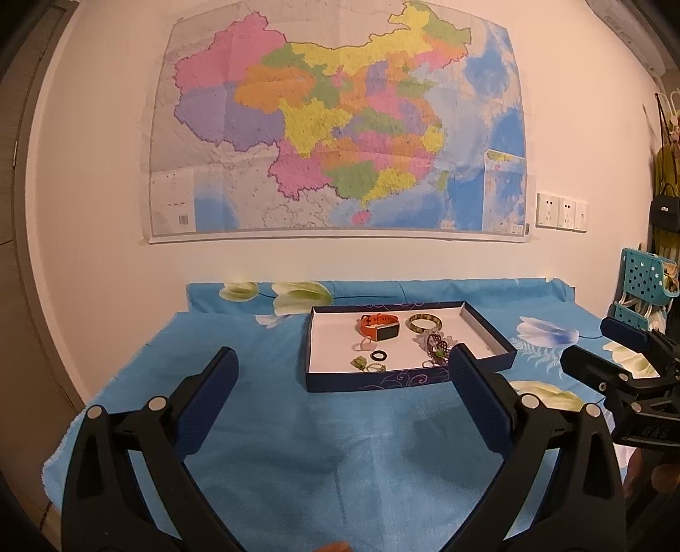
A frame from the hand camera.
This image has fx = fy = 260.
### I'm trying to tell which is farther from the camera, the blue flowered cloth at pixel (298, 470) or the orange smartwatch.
Between the blue flowered cloth at pixel (298, 470) and the orange smartwatch, the object deeper in the scene is the orange smartwatch.

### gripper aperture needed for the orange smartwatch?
A gripper closing on the orange smartwatch needs an opening of about 65 millimeters.

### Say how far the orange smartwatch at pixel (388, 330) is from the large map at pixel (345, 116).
The segment joining the orange smartwatch at pixel (388, 330) and the large map at pixel (345, 116) has a length of 407 millimeters.

